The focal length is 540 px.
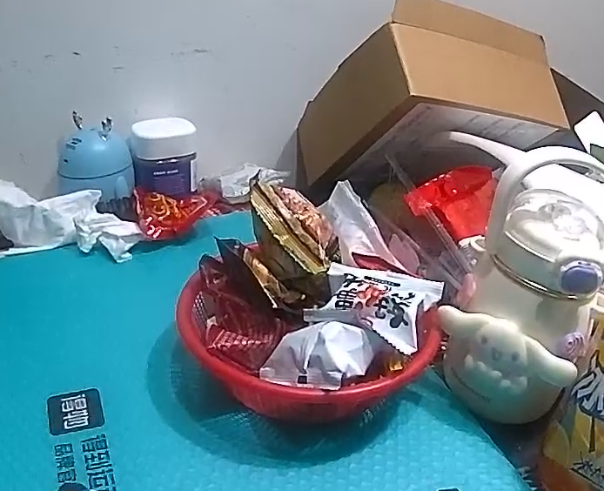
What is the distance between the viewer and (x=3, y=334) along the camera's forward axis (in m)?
0.391

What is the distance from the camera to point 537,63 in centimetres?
56.8

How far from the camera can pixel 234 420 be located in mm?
340

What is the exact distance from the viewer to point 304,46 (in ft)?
2.086

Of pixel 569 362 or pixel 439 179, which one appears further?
pixel 439 179

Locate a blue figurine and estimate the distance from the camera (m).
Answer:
(92, 161), 0.525 m

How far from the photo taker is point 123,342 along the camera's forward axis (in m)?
0.399

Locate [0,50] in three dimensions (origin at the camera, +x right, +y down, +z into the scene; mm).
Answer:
(-316, -229, 491)

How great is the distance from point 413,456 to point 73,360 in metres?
0.258

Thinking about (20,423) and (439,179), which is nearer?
(20,423)

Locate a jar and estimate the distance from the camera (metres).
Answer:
(164, 157), 0.565 metres

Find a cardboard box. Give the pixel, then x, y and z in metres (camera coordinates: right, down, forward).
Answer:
(439, 84), at (0.131, -0.156, 0.484)

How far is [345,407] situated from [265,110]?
439 mm

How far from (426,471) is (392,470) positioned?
0.022 meters

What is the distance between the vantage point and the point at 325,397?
28.9 cm

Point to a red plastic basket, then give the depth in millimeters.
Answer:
(308,402), 292 millimeters

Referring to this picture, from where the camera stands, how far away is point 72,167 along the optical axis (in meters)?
0.523

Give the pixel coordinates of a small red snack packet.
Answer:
(160, 211)

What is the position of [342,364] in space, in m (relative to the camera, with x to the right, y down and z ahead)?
(0.023, 0.065, 0.291)

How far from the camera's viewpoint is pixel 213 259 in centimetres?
36.9

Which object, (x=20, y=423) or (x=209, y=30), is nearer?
(x=20, y=423)

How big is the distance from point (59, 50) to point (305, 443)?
1.570 ft
